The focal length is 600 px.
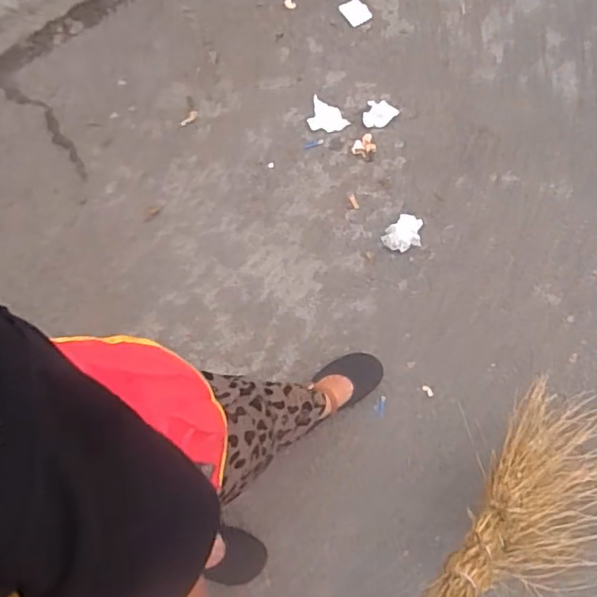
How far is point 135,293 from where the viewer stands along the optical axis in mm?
1350

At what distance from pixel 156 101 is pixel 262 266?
501 mm

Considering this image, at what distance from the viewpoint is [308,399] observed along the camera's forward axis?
3.623ft

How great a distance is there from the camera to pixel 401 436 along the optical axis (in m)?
1.18

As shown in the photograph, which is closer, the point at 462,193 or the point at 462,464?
the point at 462,464

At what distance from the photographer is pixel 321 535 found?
1.17m

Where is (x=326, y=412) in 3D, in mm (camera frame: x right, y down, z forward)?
(59, 207, 1140)

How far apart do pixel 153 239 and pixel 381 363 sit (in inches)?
22.48

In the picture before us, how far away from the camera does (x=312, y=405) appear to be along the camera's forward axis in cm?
110.2

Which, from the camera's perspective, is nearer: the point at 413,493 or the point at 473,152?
the point at 413,493

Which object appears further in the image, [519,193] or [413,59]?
[413,59]

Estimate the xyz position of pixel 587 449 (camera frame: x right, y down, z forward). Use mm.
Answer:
(526, 273, 1047)

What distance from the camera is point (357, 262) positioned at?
1.29 metres

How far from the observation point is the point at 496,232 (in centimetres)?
124.3

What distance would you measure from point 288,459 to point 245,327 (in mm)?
281

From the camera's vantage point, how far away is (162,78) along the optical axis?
4.983ft

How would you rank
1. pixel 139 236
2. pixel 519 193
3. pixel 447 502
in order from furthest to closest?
pixel 139 236 > pixel 519 193 > pixel 447 502

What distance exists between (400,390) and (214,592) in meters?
0.49

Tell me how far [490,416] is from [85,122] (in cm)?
113.0

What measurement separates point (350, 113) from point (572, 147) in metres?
0.52

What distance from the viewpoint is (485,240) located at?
124.5cm

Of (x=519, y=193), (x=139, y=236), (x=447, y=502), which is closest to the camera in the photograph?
(x=447, y=502)

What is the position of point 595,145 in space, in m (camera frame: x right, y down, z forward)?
(0.683, -0.353, 1.277)
